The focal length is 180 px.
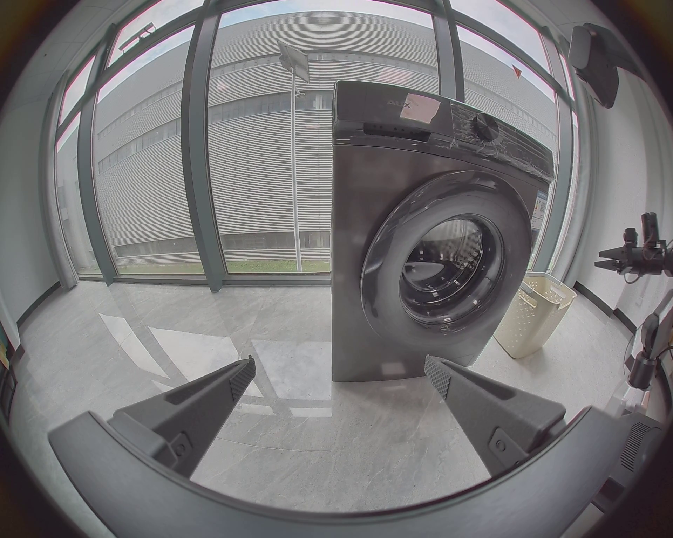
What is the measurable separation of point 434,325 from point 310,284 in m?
0.848

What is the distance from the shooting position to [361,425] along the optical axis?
458mm

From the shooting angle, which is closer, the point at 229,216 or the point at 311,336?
the point at 311,336

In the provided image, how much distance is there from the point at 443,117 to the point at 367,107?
13.8 centimetres

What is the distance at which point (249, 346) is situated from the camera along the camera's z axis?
28.64 inches

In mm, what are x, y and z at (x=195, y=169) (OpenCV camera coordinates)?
(-782, -550, 780)

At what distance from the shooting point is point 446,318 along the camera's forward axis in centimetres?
46.7

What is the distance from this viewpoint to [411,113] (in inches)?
9.21

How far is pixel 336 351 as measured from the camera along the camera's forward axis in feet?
1.645

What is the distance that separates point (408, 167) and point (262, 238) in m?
1.024

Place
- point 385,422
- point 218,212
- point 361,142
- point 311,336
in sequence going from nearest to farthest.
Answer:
point 361,142
point 385,422
point 311,336
point 218,212

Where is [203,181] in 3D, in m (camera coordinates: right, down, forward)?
(-0.782, -0.515, 0.866)

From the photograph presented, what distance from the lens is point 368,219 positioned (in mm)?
332

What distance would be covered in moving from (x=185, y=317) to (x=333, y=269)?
3.361ft

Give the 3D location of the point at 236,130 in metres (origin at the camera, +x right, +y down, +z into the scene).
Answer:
(-0.565, -0.784, 0.798)

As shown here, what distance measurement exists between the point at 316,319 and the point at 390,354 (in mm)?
478

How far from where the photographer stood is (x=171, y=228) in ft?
3.351

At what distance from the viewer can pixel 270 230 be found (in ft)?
3.571

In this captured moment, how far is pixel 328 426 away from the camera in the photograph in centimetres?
45.7

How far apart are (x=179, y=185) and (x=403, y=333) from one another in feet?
4.812

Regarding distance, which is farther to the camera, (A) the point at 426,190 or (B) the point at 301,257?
(B) the point at 301,257

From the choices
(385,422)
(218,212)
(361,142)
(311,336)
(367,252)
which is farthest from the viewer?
(218,212)

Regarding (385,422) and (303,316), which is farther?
(303,316)
